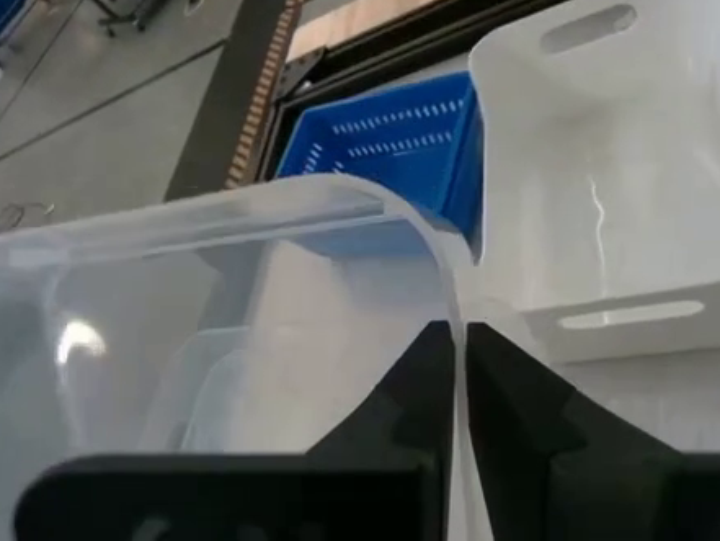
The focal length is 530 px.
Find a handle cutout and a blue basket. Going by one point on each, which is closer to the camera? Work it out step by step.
Handle cutout: at (611, 20), depth: about 32.1 cm
Blue basket: at (397, 138), depth: about 42.3 cm
Depths: 32.1 < 42.3
Closer: handle cutout
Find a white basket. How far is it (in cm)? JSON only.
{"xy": [652, 219], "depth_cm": 30.0}
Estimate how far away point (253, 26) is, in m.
2.90
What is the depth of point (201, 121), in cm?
262.2
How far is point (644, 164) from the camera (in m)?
0.32
